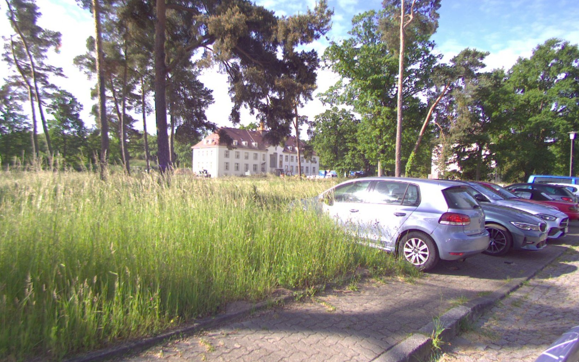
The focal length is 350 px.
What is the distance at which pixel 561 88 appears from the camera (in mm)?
66657

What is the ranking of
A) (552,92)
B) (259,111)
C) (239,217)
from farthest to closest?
(552,92), (259,111), (239,217)

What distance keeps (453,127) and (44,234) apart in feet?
182

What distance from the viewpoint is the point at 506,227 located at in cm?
727

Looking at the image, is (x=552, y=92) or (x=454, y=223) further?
(x=552, y=92)

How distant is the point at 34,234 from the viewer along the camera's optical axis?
3.05 meters

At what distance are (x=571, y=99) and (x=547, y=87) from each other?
10381mm

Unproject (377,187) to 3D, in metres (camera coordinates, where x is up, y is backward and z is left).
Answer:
(-0.11, -6.60, -1.63)

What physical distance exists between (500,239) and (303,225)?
4.45m

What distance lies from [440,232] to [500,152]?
224 feet

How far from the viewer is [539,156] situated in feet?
208

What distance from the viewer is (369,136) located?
55780mm

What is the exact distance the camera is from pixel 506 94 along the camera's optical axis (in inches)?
2238

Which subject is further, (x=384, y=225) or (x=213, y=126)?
(x=213, y=126)

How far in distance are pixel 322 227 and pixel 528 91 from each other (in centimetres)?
7646

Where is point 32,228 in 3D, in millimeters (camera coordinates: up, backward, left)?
(-409, -3000, 2277)

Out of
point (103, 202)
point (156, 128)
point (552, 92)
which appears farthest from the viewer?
point (552, 92)

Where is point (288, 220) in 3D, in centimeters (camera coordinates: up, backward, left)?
(-57, -527, 2)

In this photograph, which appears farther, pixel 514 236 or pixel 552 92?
pixel 552 92

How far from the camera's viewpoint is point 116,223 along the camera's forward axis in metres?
3.56

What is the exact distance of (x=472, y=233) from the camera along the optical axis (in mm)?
5586

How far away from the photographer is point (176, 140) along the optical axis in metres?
50.2

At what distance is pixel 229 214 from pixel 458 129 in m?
54.0
